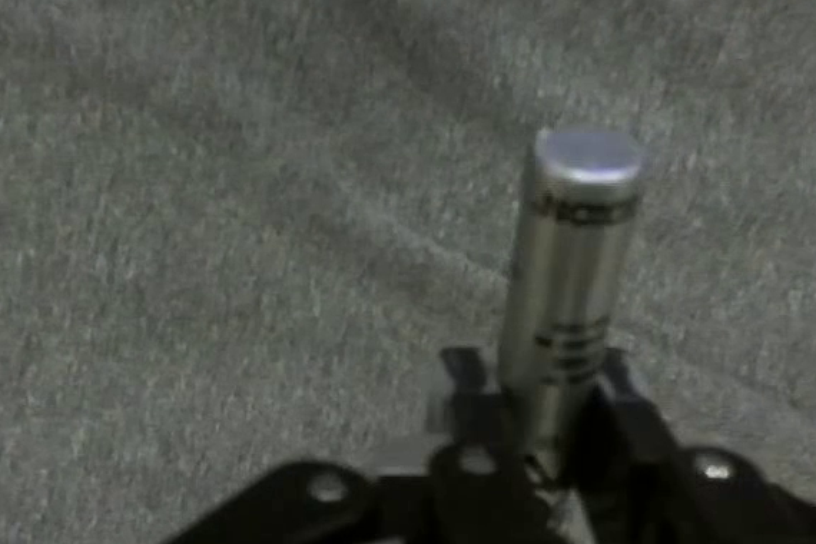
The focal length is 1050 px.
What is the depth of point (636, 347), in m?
0.303
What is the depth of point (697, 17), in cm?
28.5
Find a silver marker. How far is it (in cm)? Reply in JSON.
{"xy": [566, 278], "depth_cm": 14.3}
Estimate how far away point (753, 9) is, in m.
0.287
